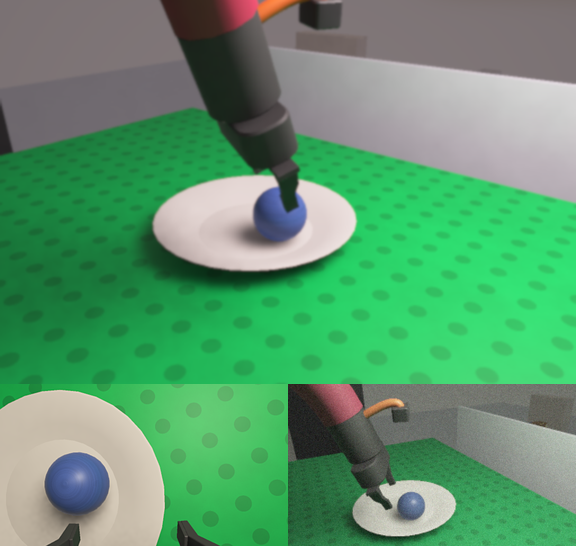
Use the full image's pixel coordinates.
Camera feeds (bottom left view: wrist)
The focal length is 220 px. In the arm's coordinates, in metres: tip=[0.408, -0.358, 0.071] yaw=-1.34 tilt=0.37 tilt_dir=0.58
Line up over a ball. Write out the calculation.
Ball: pixel (77, 484)
Going straight down, the gripper lands at: (138, 513)
Error right in the image ≈ -0.051 m
Error up in the image ≈ 0.035 m
Image right, in the arm's axes = (cos(yaw), sin(yaw)) = (cos(-1.34), sin(-1.34)) = (0.229, -0.973)
Image up, in the arm's axes = (-sin(yaw), cos(yaw)) = (0.973, 0.229)
Move = error right · image right + error up · image up = -0.051 · (0.229, -0.973) + 0.035 · (0.973, 0.229) = (0.022, 0.058) m
New position = tip + move = (0.408, -0.358) + (0.022, 0.058) = (0.430, -0.300) m
Length of the move = √(0.022² + 0.058²) = 0.062 m
Lined up already (within 0.02 m)? 0.062 ≥ 0.02, so no
